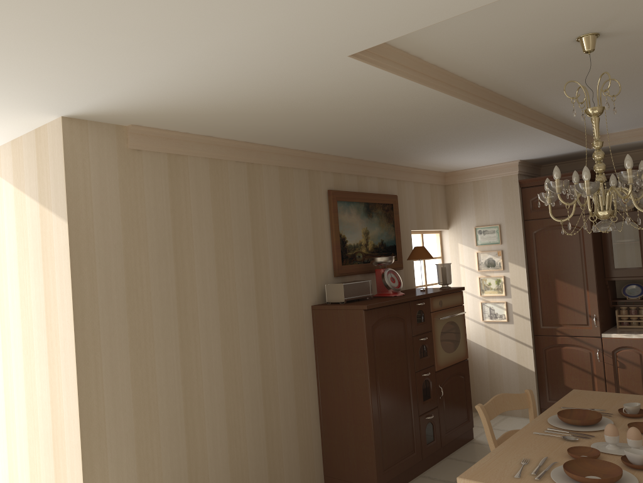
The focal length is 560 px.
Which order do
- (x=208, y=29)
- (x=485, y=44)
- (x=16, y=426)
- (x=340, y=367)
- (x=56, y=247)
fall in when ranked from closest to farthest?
(x=208, y=29)
(x=485, y=44)
(x=56, y=247)
(x=16, y=426)
(x=340, y=367)

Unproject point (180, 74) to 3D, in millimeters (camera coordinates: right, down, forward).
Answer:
(-593, -702, 2344)

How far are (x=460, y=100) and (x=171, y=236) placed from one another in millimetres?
1815

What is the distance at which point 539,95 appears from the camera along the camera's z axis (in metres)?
3.47

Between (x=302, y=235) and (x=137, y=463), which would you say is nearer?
(x=137, y=463)

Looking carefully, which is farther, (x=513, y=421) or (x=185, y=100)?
(x=513, y=421)

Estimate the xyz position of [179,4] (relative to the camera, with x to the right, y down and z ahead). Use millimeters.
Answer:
(-441, -734, 1728)

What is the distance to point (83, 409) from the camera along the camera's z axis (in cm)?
278

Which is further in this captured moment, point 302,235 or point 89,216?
point 302,235

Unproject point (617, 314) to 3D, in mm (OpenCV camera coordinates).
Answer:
(2788, 683, 5243)

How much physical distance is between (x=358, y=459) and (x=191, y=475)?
122cm

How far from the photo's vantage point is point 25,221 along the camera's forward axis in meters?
3.12

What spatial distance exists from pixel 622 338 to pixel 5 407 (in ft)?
15.8

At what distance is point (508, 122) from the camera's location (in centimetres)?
372

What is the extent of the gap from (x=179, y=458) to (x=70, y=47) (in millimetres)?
2274

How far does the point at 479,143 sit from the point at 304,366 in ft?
7.17

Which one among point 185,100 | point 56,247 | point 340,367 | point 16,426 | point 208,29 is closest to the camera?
point 208,29

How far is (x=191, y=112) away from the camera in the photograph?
2.93 meters

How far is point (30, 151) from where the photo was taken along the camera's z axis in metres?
3.06

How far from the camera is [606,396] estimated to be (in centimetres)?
321

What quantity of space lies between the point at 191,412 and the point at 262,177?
1598 mm

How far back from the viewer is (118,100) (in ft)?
8.61

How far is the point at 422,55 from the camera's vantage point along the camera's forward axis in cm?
261
